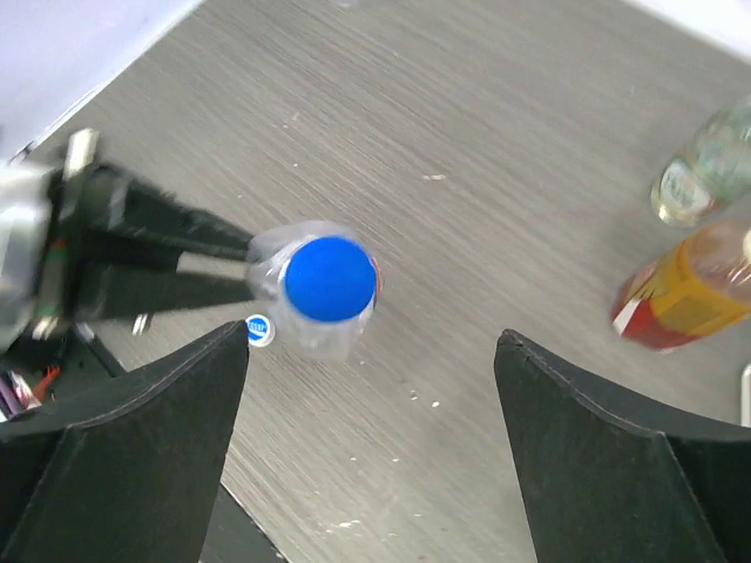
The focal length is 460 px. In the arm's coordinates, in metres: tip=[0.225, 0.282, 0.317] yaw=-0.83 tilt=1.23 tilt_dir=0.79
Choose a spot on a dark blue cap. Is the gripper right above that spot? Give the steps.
Dark blue cap: pixel (332, 278)
Spot straight below the gripper: (417, 409)
Gap right in the picture ≈ -0.012 m
Gap up in the picture ≈ 0.019 m
Picture right, in the arm's axes = (cos(yaw), sin(yaw)) = (cos(-0.83), sin(-0.83)) = (0.675, -0.738)
Picture up, in the arm's axes = (-sin(yaw), cos(yaw)) = (0.738, 0.675)
Move = gap right × picture right + gap up × picture up = -0.012 × (0.675, -0.738) + 0.019 × (0.738, 0.675) = (0.006, 0.022) m
Goal = tip + move = (0.225, 0.282) + (0.006, 0.022) = (0.231, 0.304) m
Length of the move = √(0.006² + 0.022²) = 0.023 m
Lined up (within 0.02 m)? 0.023 ≥ 0.02, so no
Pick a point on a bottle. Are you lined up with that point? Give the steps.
Bottle: pixel (689, 293)
Spot straight below the gripper: (417, 409)
Gap right in the picture ≈ 0.195 m
Gap up in the picture ≈ 0.065 m
Picture right, in the arm's axes = (cos(yaw), sin(yaw)) = (cos(-0.83), sin(-0.83)) = (0.675, -0.738)
Picture up, in the arm's axes = (-sin(yaw), cos(yaw)) = (0.738, 0.675)
Move = gap right × picture right + gap up × picture up = 0.195 × (0.675, -0.738) + 0.065 × (0.738, 0.675) = (0.180, -0.100) m
Goal = tip + move = (0.225, 0.282) + (0.180, -0.100) = (0.405, 0.182) m
Length of the move = √(0.180² + (-0.100)²) = 0.206 m
Lined up (within 0.02 m)? 0.206 ≥ 0.02, so no
